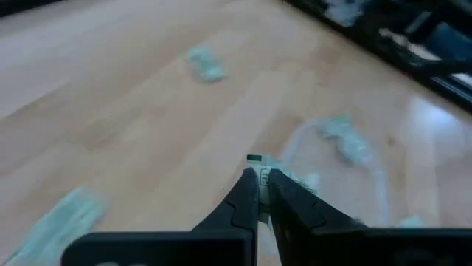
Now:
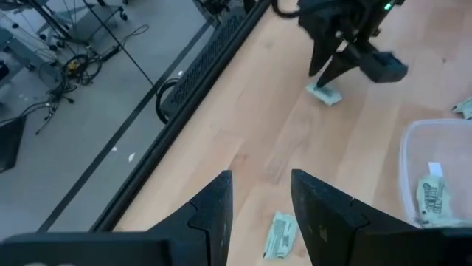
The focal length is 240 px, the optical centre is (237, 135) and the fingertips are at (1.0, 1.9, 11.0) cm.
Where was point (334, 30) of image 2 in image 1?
out of view
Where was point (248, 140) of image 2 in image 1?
[71, 85]
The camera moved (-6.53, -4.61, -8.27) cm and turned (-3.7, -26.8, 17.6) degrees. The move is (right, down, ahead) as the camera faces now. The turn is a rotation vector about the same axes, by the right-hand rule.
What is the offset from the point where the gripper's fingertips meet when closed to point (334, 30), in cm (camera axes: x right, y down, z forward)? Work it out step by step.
In image 1: out of view, so can't triangulate
Depth ~ 28.3 cm
Right of the camera = (x - centre x) * depth / focal length = (334 - 237) * 28.3 / 240 = 11.4 cm
Down from the camera = (y - centre y) * depth / focal length = (30 - 135) * 28.3 / 240 = -12.4 cm
Offset = (right, down, depth) - fingertips = (11.4, -12.4, 28.3) - (1.0, 1.9, 11.0) = (10.4, -14.3, 17.3) cm
Between the fingers? no
